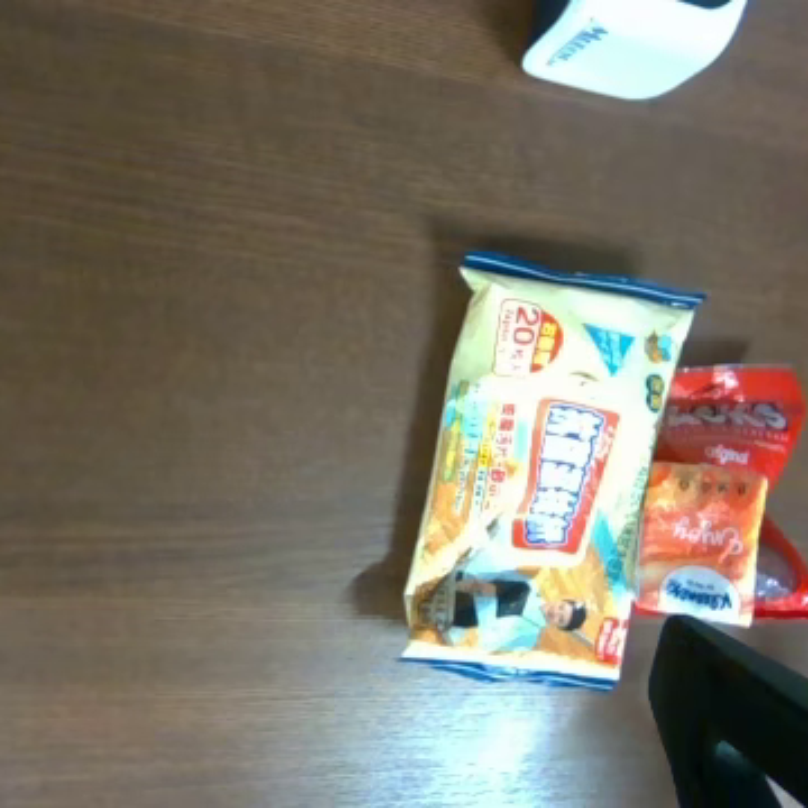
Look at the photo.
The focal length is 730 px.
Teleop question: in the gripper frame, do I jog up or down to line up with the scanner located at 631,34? up
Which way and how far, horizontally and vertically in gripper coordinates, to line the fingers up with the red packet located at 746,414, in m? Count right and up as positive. (0.256, -0.115)
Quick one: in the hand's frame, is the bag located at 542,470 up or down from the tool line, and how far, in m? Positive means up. -0.129
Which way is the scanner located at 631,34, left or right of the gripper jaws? right
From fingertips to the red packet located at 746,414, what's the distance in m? 0.412
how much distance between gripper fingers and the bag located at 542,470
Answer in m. 0.320
